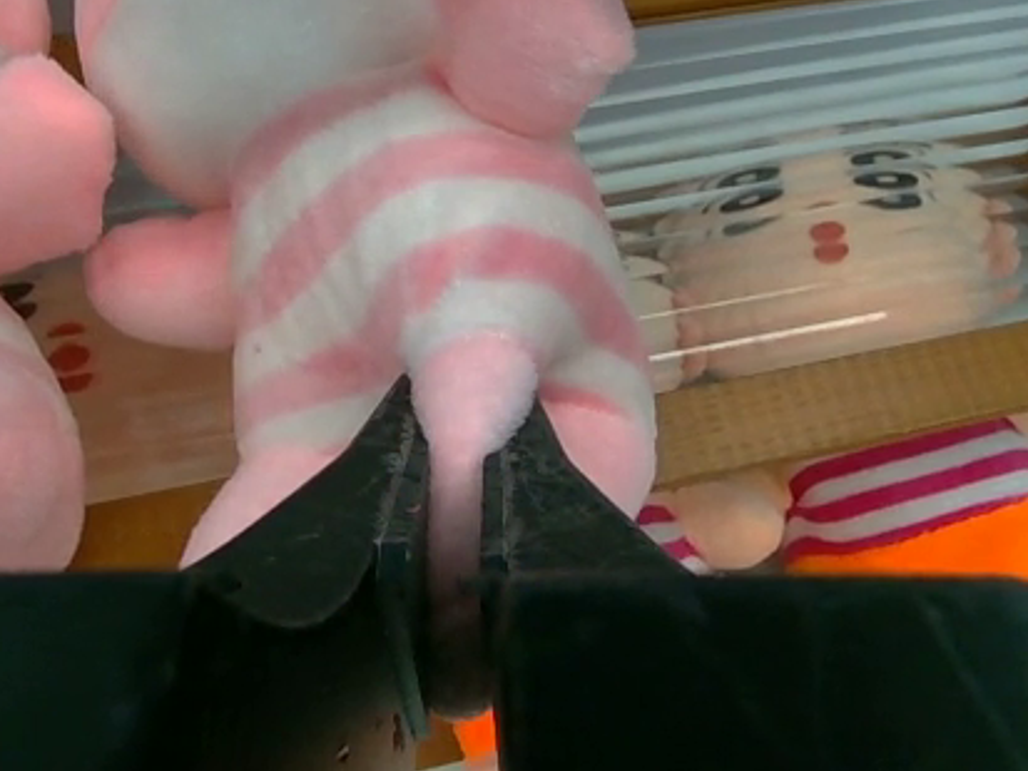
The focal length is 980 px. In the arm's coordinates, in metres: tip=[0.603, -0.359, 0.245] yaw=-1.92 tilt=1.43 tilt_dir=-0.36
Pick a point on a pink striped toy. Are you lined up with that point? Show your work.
Pink striped toy: at (377, 175)
Spot straight below the gripper: (469, 393)
Gap right in the image ≈ -0.014 m
Gap up in the image ≈ 0.021 m
Image right, in the arm's axes = (cos(yaw), sin(yaw)) = (cos(-1.92), sin(-1.92)) = (-0.342, -0.940)
Image up, in the arm's axes = (-sin(yaw), cos(yaw)) = (0.940, -0.342)
Move = gap right * image right + gap up * image up = -0.014 * (-0.342, -0.940) + 0.021 * (0.940, -0.342) = (0.025, 0.006) m
Target = tip + move = (0.603, -0.359) + (0.025, 0.006) = (0.628, -0.353) m
Distance to move = sqrt(0.025^2 + 0.006^2) = 0.026 m
Lined up (within 0.02 m)? 0.026 >= 0.02, so no
